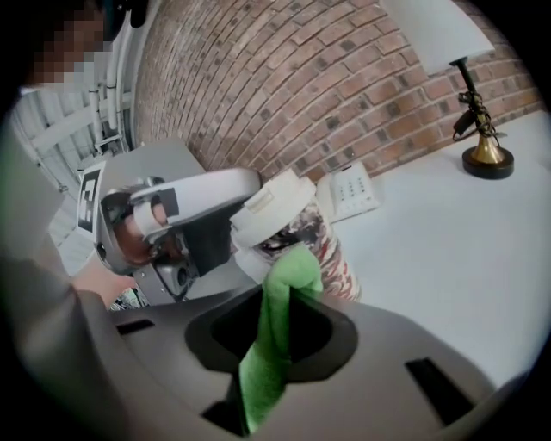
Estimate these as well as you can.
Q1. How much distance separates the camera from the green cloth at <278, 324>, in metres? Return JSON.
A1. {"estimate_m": 0.09}

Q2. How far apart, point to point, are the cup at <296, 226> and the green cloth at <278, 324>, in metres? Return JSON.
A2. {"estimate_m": 0.08}

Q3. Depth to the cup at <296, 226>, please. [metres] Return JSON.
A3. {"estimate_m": 0.09}

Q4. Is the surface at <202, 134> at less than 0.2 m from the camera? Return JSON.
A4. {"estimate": false}

